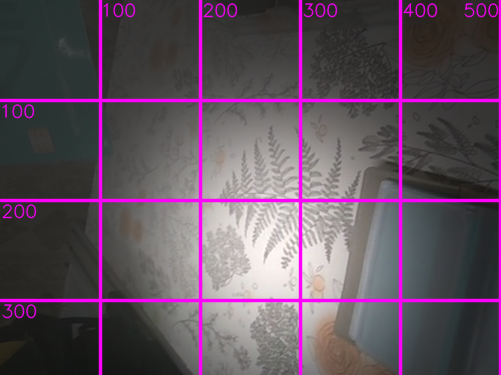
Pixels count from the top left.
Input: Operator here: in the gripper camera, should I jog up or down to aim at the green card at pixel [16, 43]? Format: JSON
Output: {"result": "up"}
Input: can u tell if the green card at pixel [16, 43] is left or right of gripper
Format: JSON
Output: {"result": "left"}
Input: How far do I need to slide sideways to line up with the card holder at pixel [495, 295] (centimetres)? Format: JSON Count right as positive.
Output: {"right_cm": 9.8}
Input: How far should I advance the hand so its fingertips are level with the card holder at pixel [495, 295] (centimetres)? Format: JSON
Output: {"result_cm": 9.3}
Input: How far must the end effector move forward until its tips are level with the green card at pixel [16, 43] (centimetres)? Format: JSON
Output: {"result_cm": 10.0}
